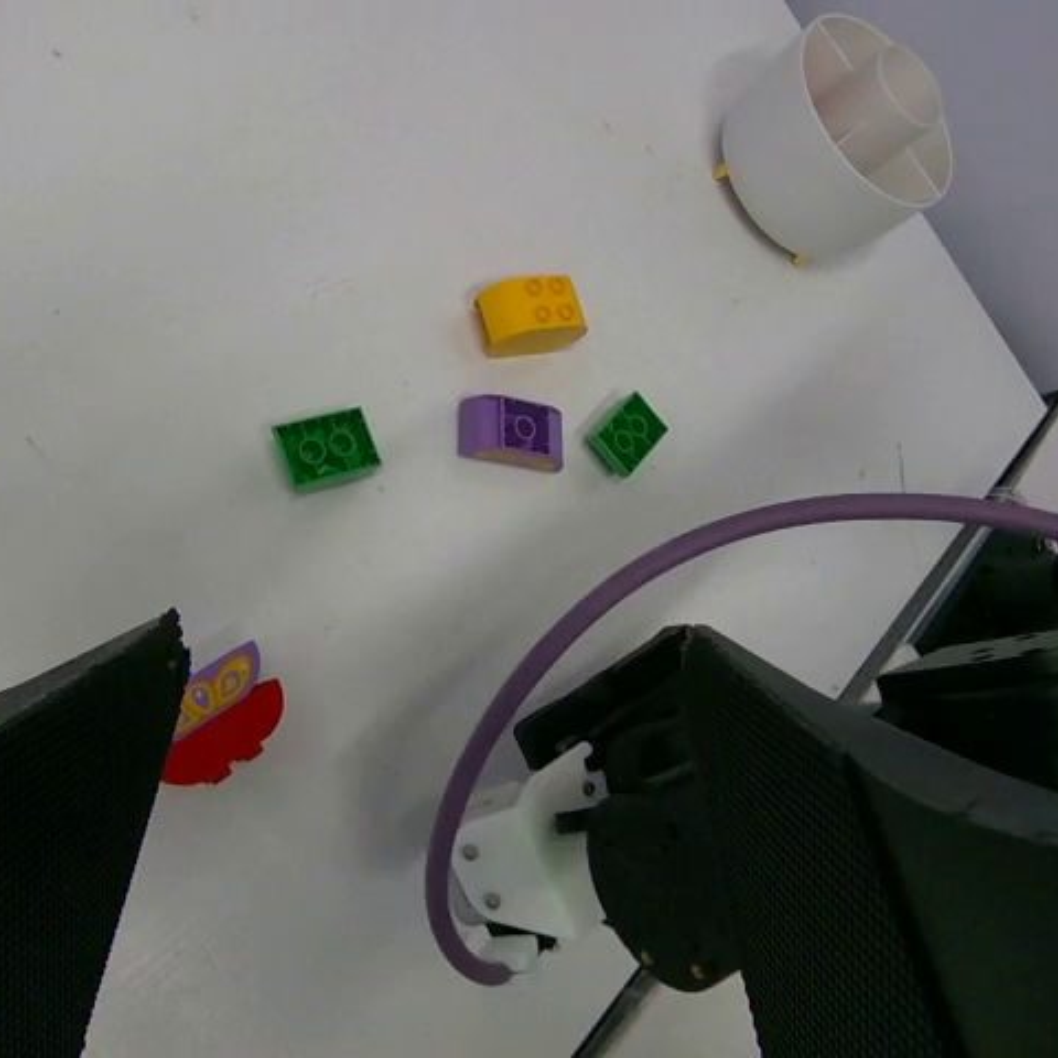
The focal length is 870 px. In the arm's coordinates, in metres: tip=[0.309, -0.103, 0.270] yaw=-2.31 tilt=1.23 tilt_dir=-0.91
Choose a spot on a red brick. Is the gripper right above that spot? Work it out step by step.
Red brick: pixel (223, 728)
Where the gripper would land: (202, 733)
Offset right in the image ≈ 0.008 m
Offset up in the image ≈ 0.002 m
Image right, in the arm's axes = (cos(yaw), sin(yaw)) = (cos(-2.31), sin(-2.31)) = (-0.674, -0.739)
Image up, in the arm's axes = (-sin(yaw), cos(yaw)) = (0.739, -0.674)
Move = offset right * image right + offset up * image up = 0.008 * (-0.674, -0.739) + 0.002 * (0.739, -0.674) = (-0.004, -0.007) m
Target = tip + move = (0.309, -0.103) + (-0.004, -0.007) = (0.305, -0.110) m
Distance to move = sqrt((-0.004)^2 + (-0.007)^2) = 0.008 m
Lined up (within 0.02 m)? 0.008 < 0.02, so yes
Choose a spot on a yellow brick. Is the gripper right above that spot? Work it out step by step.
Yellow brick: pixel (532, 314)
Where the gripper would land: (202, 733)
Offset right in the image ≈ 0.151 m
Offset up in the image ≈ 0.231 m
Image right, in the arm's axes = (cos(yaw), sin(yaw)) = (cos(-2.31), sin(-2.31)) = (-0.674, -0.739)
Image up, in the arm's axes = (-sin(yaw), cos(yaw)) = (0.739, -0.674)
Move = offset right * image right + offset up * image up = 0.151 * (-0.674, -0.739) + 0.231 * (0.739, -0.674) = (0.069, -0.267) m
Target = tip + move = (0.309, -0.103) + (0.069, -0.267) = (0.378, -0.370) m
Distance to move = sqrt(0.069^2 + (-0.267)^2) = 0.276 m
Lined up (within 0.02 m)? 0.276 >= 0.02, so no
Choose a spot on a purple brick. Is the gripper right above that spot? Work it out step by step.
Purple brick: pixel (510, 426)
Where the gripper would land: (202, 733)
Offset right in the image ≈ 0.147 m
Offset up in the image ≈ 0.171 m
Image right, in the arm's axes = (cos(yaw), sin(yaw)) = (cos(-2.31), sin(-2.31)) = (-0.674, -0.739)
Image up, in the arm's axes = (-sin(yaw), cos(yaw)) = (0.739, -0.674)
Move = offset right * image right + offset up * image up = 0.147 * (-0.674, -0.739) + 0.171 * (0.739, -0.674) = (0.027, -0.224) m
Target = tip + move = (0.309, -0.103) + (0.027, -0.224) = (0.336, -0.327) m
Distance to move = sqrt(0.027^2 + (-0.224)^2) = 0.226 m
Lined up (within 0.02 m)? 0.226 >= 0.02, so no
